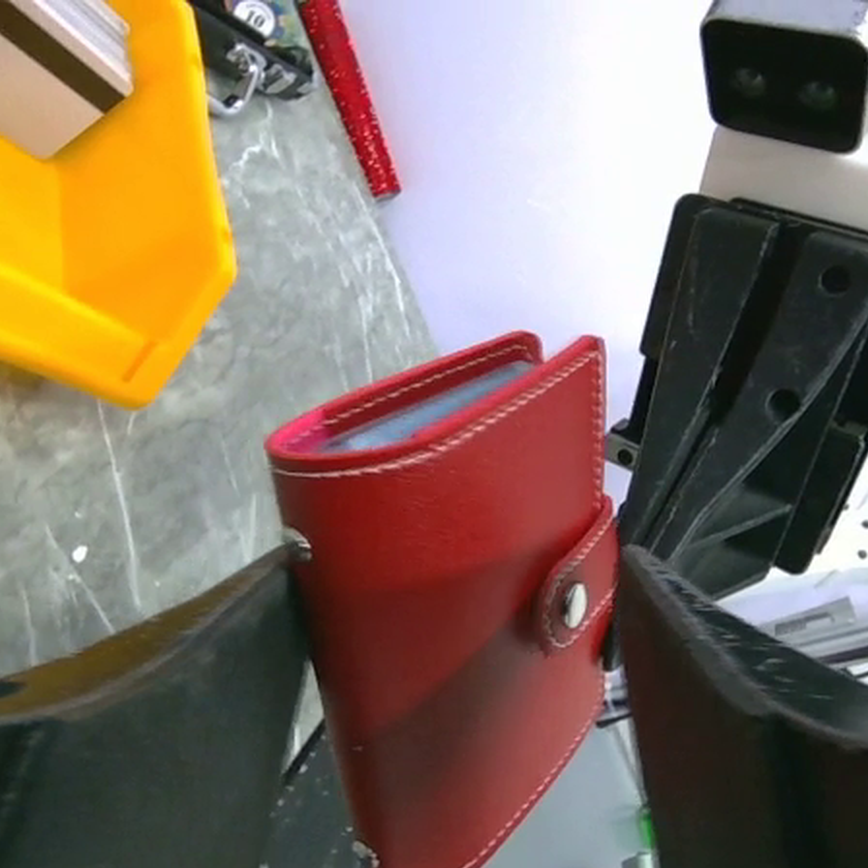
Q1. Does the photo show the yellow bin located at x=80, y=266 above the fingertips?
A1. Yes.

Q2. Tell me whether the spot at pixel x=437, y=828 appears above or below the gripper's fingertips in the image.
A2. In the image, the spot at pixel x=437, y=828 is below the gripper's fingertips.

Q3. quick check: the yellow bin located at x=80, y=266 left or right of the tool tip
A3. The answer is left.

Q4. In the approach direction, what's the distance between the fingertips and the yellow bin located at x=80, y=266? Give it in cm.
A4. The yellow bin located at x=80, y=266 is 18.2 cm ahead.

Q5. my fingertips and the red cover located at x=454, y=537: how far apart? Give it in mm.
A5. Roughly 21 mm.

